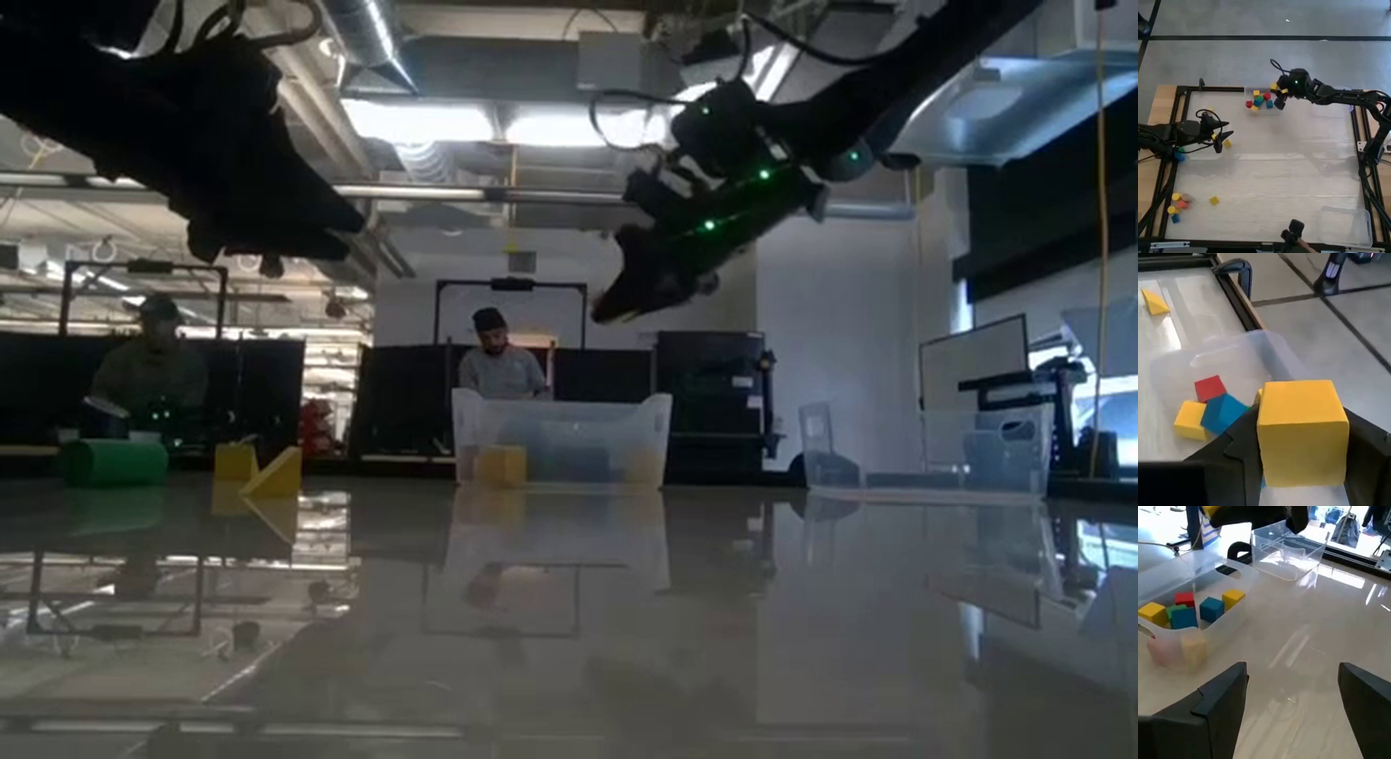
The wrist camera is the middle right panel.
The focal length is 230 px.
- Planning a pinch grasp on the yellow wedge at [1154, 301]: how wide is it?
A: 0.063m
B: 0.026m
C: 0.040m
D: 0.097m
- B
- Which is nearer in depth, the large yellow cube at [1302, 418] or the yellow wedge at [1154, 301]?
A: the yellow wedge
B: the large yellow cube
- B
